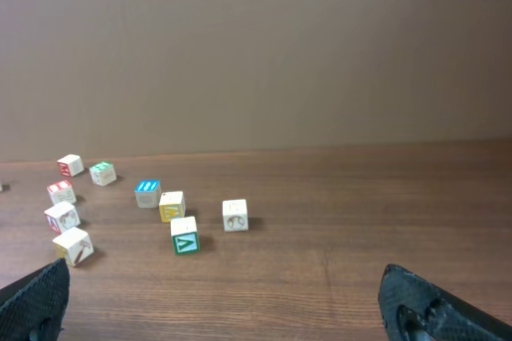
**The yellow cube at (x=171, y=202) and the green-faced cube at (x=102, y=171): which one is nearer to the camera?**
the yellow cube

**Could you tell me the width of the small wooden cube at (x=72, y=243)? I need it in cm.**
4.1 centimeters

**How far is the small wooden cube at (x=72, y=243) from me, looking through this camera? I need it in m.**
0.368 meters

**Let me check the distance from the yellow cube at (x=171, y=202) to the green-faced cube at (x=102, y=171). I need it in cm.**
18.5 centimeters

